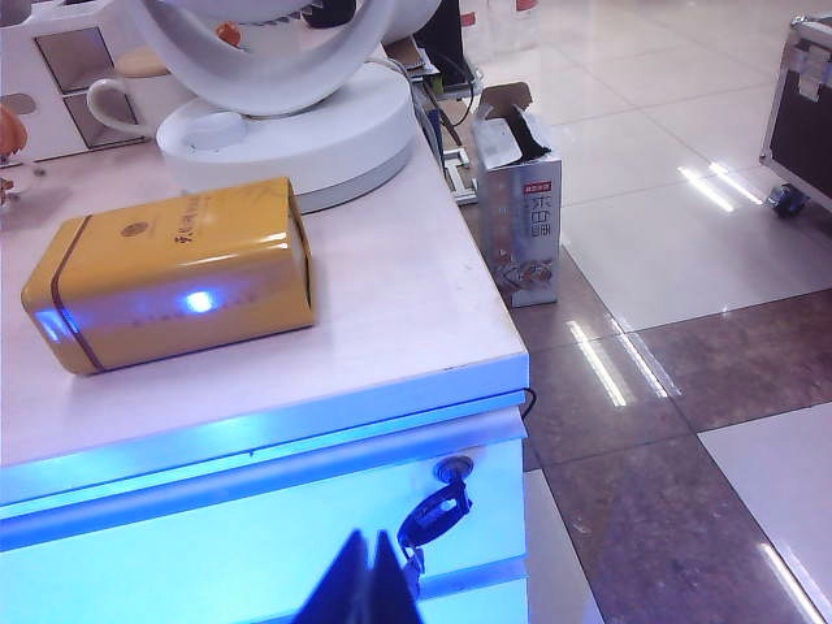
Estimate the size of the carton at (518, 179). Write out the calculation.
Real size: about 52.6 cm
Endpoints: (511, 85), (529, 304)
Size in pixels = sqrt((529 - 511)^2 + (304 - 85)^2) = 220 px
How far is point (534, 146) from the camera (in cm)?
131.0
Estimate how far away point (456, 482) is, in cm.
33.1
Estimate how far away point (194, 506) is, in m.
0.32
